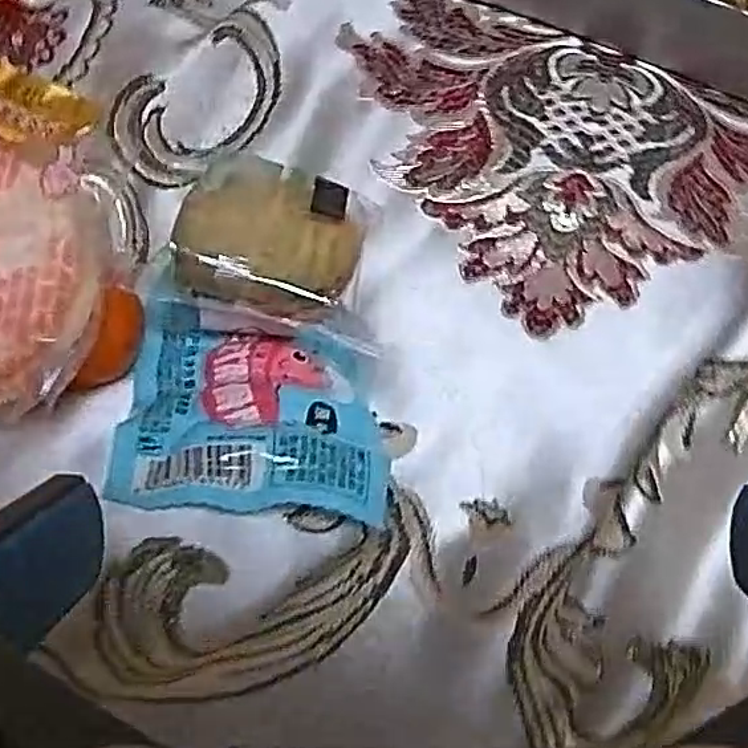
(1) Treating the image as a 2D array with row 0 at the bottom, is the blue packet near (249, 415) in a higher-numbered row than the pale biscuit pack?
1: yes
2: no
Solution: 2
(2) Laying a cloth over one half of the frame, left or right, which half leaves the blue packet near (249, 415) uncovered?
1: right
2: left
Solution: 1
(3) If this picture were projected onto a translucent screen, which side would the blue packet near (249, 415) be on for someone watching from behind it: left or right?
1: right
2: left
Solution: 1
